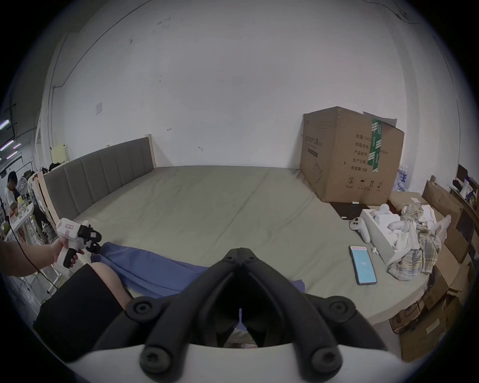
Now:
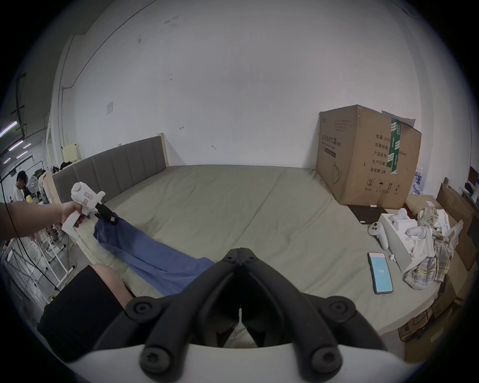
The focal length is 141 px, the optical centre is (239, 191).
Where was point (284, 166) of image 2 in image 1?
[268, 167]
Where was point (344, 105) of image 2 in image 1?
[328, 107]
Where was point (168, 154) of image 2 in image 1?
[155, 155]
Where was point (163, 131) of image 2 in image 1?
[150, 132]
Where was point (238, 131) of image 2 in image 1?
[224, 133]
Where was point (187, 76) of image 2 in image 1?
[176, 78]
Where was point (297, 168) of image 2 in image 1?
[281, 168]
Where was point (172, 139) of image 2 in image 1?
[159, 140]
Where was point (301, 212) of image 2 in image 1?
[283, 208]
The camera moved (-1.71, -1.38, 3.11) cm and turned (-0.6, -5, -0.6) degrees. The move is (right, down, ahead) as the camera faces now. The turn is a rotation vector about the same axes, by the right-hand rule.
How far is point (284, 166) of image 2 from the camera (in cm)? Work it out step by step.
Same point in image 1: (268, 167)
Lens distortion: small
Without the rotation = (268, 167) rotated by (0.6, 5, 0.6) degrees = (281, 165)
Parallax in x = 281 - 284 = -3 px, too small to triangulate
Estimated depth ≈ 118.2 cm
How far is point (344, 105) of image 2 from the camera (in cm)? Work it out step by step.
Same point in image 1: (328, 107)
Lens distortion: too large to triangulate
Estimated depth ≈ 82.1 cm
